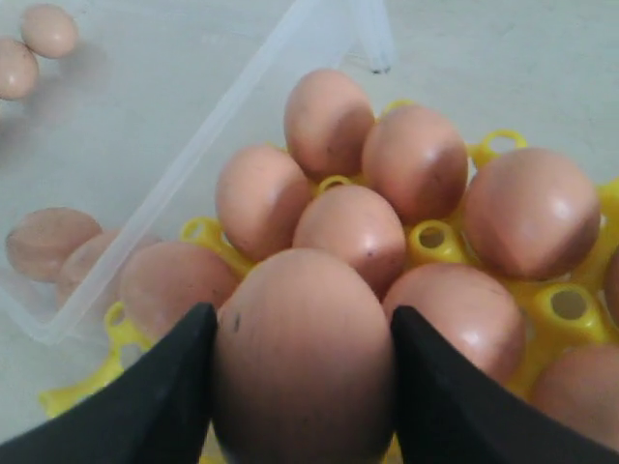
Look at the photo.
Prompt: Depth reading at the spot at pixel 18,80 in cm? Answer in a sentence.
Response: I'd say 38.2 centimetres.

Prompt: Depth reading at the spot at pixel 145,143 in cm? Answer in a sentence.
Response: I'd say 33.4 centimetres.

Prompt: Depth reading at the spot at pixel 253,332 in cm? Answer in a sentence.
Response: I'd say 9.2 centimetres.

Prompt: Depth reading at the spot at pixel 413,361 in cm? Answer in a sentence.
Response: I'd say 9.7 centimetres.

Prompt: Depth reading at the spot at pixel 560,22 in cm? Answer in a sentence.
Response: I'd say 27.4 centimetres.

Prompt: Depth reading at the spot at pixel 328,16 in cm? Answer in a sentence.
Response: I'd say 26.1 centimetres.

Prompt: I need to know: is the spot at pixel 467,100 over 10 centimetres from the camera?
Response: yes

